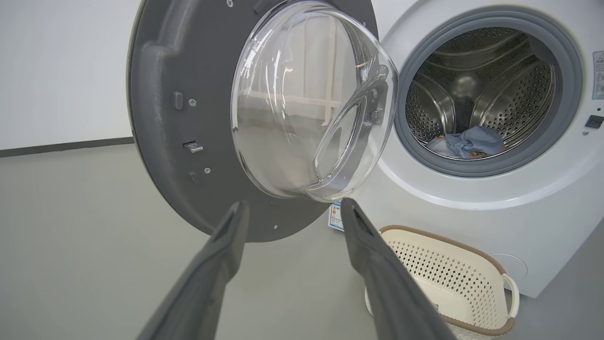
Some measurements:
i need the depth for point 326,312
The depth is 520 millimetres.

Point 162,16 is how far from the camera?
185 millimetres.

Depth estimate for the door at 188,118, please.
The depth is 210 millimetres.

What's the camera depth reading for point 290,248?
The camera is 688 millimetres from point 290,248.

Which one is closer to the lens, point 311,299 or point 167,257, in this image?
The nearer one is point 311,299.

